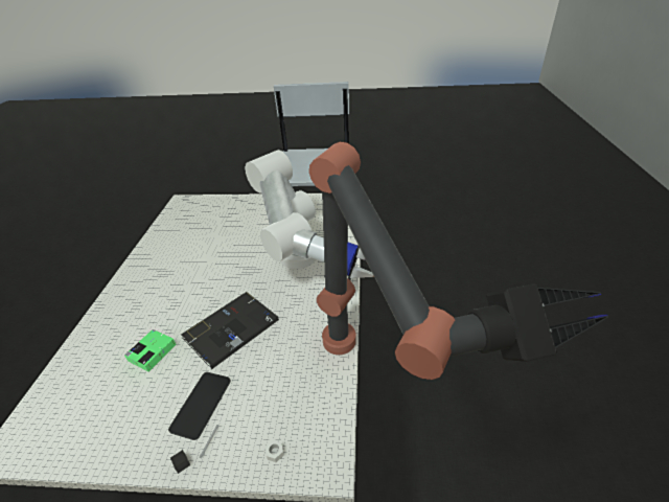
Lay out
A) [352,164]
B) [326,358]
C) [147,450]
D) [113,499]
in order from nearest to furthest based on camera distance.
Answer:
1. [352,164]
2. [147,450]
3. [326,358]
4. [113,499]

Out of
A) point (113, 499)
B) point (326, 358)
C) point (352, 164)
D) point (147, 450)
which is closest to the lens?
point (352, 164)

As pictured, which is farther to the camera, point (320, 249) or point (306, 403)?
point (320, 249)

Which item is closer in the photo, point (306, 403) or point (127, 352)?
point (306, 403)

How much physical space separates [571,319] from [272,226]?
161.6 centimetres

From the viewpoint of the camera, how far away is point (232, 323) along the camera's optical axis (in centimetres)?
103.2

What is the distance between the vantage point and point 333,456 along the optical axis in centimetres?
77.0

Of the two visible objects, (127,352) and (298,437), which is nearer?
(298,437)

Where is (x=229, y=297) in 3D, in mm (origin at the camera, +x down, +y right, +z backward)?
(133, -300, -1130)

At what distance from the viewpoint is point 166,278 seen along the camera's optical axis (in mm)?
1208

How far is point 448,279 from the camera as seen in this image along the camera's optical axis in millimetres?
2143

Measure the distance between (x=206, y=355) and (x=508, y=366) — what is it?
1318mm

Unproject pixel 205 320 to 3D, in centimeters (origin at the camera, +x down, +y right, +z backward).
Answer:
(18.4, -34.1, -104.6)

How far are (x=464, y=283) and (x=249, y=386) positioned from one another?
4.944ft

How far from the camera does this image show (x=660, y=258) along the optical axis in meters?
2.184

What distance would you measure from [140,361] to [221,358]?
0.189 metres

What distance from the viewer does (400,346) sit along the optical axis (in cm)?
49.8

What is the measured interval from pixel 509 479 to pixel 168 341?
1.215 meters

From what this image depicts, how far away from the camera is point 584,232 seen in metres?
2.400

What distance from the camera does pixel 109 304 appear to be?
3.716 ft

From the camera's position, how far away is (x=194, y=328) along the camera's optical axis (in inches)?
40.34

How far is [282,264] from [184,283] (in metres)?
0.297

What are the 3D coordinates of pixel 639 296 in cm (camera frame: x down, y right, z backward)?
(22.7, 152.1, -197.7)
